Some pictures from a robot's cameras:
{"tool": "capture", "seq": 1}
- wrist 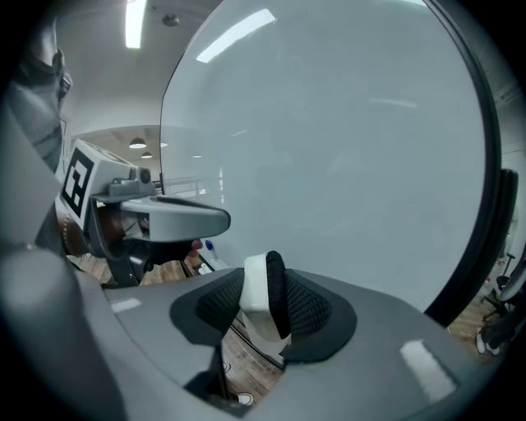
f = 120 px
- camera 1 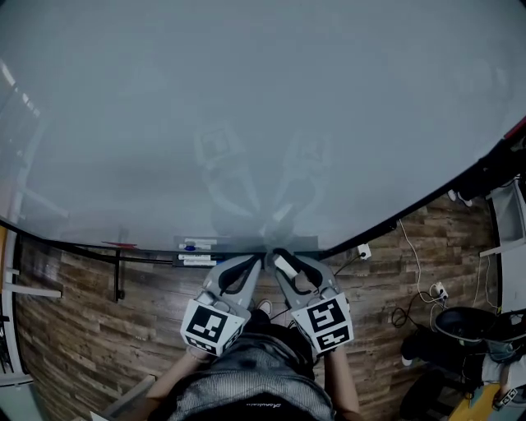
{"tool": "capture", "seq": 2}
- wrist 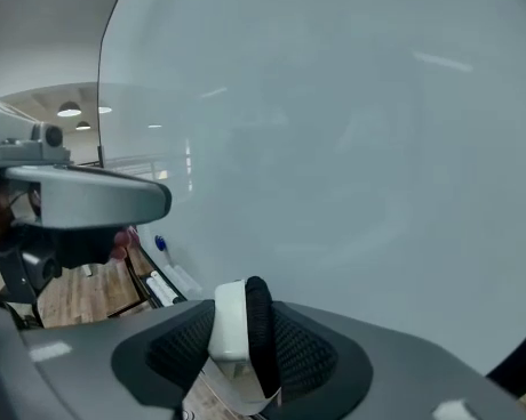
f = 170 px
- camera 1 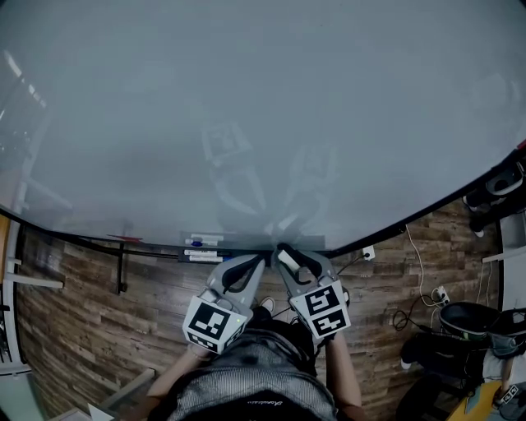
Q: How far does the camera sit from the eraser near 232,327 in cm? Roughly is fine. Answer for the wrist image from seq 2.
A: 8 centimeters
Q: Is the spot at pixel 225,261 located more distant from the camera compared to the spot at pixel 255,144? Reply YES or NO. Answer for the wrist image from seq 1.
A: YES
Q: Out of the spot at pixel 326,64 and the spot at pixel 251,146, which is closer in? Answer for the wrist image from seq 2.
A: the spot at pixel 326,64
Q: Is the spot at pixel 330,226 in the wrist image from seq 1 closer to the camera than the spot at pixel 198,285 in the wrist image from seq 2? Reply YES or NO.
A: YES
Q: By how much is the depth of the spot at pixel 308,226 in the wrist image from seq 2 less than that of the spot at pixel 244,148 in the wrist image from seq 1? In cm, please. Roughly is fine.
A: 6 centimeters
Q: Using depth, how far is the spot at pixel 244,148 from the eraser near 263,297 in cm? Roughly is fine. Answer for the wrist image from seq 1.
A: 18 centimeters
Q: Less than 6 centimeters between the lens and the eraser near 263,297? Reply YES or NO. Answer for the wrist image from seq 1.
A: NO
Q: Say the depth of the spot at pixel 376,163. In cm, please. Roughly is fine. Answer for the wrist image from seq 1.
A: 8 centimeters
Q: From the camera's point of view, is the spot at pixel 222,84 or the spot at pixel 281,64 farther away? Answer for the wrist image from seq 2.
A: the spot at pixel 222,84
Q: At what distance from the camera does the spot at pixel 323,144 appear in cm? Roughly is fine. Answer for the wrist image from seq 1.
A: 10 centimeters
